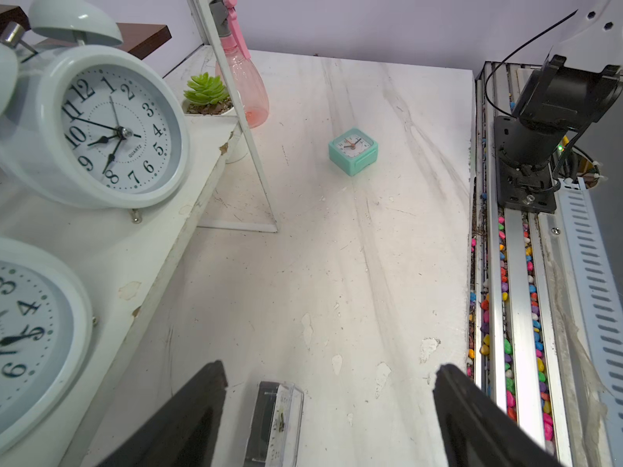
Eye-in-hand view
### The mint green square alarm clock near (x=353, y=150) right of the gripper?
yes

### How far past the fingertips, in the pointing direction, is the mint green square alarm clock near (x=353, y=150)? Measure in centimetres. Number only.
36.9

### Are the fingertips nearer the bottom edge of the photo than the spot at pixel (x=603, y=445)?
no

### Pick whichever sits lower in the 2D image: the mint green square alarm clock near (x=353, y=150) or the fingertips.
the fingertips

